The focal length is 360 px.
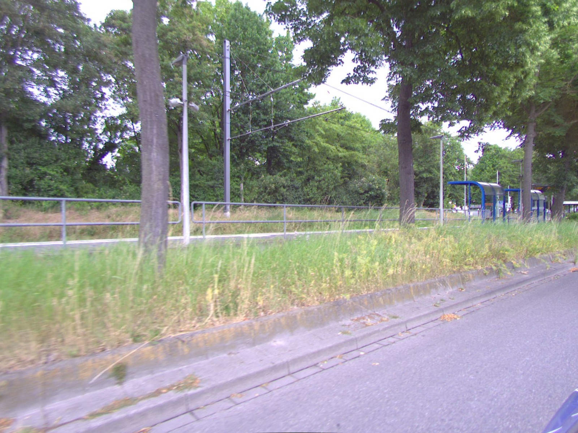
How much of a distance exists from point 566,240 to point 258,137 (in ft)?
57.0

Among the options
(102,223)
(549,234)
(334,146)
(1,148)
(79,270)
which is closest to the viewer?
(79,270)

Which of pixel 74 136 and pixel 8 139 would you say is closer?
pixel 8 139

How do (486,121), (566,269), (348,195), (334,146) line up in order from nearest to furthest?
(486,121)
(566,269)
(334,146)
(348,195)

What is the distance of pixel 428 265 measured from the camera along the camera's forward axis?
6.08m

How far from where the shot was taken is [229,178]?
22280 millimetres

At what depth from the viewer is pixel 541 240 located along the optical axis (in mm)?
9997

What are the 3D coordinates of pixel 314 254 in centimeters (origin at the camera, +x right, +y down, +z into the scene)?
(37, 51, 501)

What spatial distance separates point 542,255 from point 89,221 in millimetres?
11112

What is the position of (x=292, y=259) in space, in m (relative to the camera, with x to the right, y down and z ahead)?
(0.06, 0.64, 5.50)

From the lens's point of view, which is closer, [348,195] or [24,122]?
[24,122]

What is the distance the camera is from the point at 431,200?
3964cm

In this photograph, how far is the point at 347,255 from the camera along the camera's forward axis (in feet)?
19.6

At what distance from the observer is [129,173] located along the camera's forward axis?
71.8ft

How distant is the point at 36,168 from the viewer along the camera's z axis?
667 inches

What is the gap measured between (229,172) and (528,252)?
16.8 metres

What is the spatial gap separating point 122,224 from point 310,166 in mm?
14830

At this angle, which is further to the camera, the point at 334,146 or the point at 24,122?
the point at 334,146

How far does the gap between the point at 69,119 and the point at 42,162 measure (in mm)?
2310

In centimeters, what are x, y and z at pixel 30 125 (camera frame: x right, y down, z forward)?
(-1133, -388, 1604)

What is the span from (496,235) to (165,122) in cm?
792

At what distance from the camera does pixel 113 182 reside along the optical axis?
2317cm

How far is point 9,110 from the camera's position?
15520 millimetres
